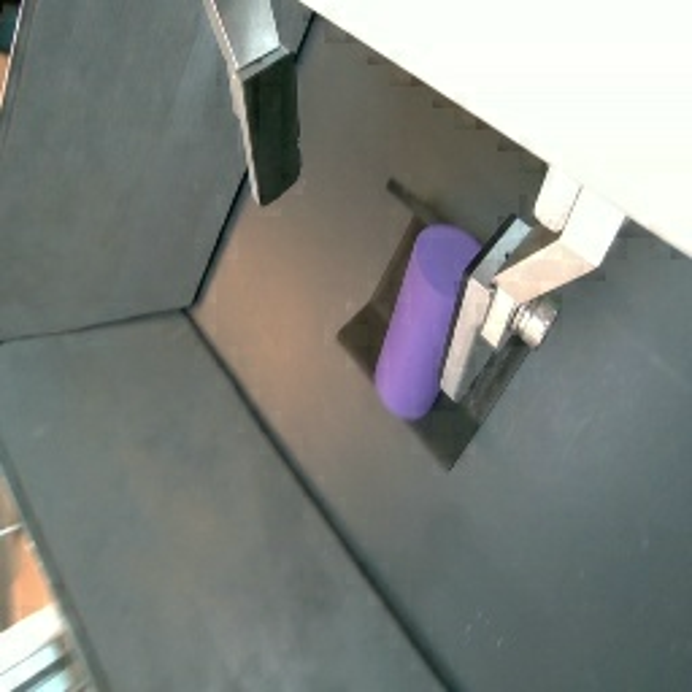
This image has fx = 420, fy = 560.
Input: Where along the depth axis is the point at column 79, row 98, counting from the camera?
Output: 385mm.
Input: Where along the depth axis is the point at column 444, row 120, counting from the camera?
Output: 334mm.
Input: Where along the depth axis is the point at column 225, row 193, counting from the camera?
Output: 430mm.
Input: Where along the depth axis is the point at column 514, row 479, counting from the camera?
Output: 320mm.
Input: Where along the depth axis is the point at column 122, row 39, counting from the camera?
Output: 370mm.
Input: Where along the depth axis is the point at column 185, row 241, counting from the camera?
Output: 445mm.
